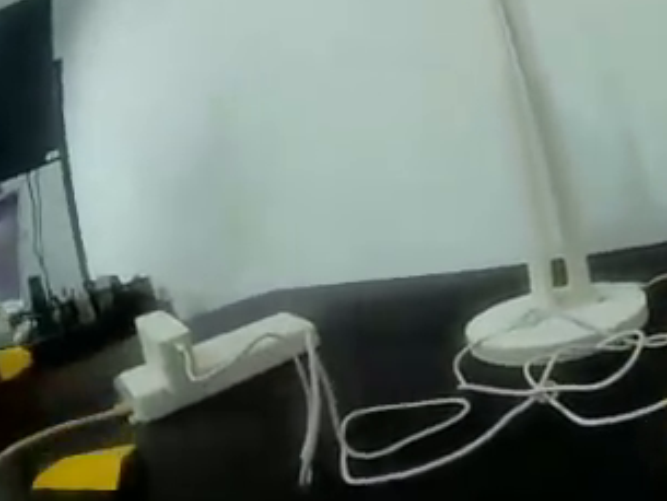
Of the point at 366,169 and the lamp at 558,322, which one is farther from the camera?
The point at 366,169
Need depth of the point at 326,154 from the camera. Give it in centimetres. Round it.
~89 cm
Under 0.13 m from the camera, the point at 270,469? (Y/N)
N
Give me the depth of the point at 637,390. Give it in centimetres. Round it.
~19 cm
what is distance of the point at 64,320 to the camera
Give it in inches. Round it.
~55 in
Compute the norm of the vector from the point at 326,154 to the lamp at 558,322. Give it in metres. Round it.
~0.66 m
